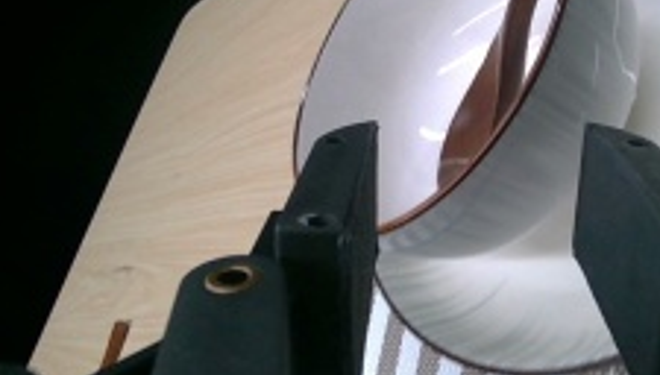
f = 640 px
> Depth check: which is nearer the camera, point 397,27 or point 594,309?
Point 594,309
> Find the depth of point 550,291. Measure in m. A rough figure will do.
0.19 metres
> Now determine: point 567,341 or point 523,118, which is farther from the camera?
Point 567,341
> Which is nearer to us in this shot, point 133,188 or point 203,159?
Point 203,159
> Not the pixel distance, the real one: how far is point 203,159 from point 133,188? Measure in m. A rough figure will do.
0.17 metres
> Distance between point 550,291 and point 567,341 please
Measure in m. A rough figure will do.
0.03 metres
